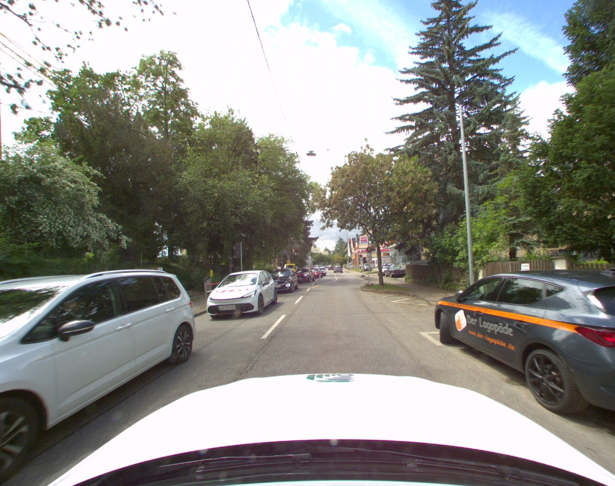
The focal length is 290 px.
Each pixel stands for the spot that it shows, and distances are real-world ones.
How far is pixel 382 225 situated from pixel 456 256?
4.49 m

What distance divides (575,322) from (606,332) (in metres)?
0.25

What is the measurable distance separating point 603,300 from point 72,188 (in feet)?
48.5

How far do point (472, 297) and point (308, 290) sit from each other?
1425 centimetres

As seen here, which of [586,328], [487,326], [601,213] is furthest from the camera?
[601,213]

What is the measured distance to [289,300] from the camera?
12.9 metres

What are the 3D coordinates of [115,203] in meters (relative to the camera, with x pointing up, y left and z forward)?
(2.09, 10.43, 16.71)

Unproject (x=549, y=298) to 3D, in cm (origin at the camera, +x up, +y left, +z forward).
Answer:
(-60, -266, 295)

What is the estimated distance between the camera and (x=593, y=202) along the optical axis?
20.6 ft

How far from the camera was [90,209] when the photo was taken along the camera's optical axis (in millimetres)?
14183

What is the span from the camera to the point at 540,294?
308cm

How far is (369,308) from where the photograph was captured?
9853 mm

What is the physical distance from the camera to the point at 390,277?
2911cm

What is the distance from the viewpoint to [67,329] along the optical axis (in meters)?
3.04

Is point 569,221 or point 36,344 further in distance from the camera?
point 569,221

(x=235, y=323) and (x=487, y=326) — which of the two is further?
(x=235, y=323)

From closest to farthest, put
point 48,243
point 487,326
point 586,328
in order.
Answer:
point 586,328 < point 487,326 < point 48,243

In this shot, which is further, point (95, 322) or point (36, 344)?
point (95, 322)

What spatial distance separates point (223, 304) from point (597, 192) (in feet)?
33.2

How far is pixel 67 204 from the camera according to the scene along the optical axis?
1183 cm

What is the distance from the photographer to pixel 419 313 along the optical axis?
8527 mm

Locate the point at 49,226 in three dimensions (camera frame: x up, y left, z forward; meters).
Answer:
(0.52, 8.91, 10.72)

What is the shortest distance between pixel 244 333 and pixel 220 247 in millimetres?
20973
